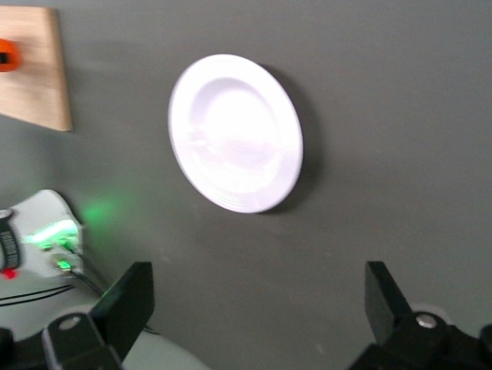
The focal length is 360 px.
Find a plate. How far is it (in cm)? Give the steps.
Location: (234, 125)
Opposite edges: (199, 61), (271, 206)
Apparent size = √((271 − 199)² + (206 − 61)²) = 162 px
True size ≈ 21.7 cm
Depth = focal length × true size ÷ apparent size = 360 × 21.7 ÷ 162 = 48.2 cm
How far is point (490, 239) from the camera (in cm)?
38.9
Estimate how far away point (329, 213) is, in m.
0.483
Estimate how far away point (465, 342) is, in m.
0.102
